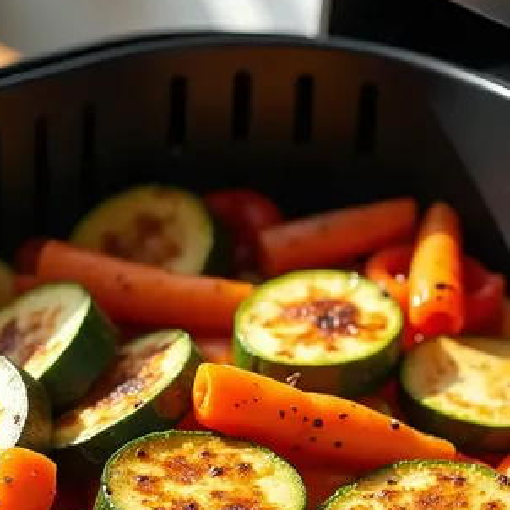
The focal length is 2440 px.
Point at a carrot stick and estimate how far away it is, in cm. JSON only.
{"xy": [304, 423], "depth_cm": 62.4}
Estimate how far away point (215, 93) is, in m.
0.730
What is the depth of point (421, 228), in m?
0.719
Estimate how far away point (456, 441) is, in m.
0.650
